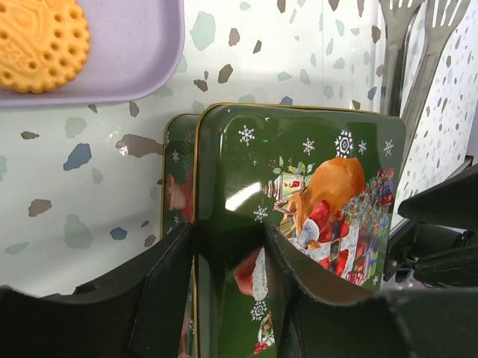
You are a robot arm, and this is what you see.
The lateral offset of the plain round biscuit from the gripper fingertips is 0.068 meters left.
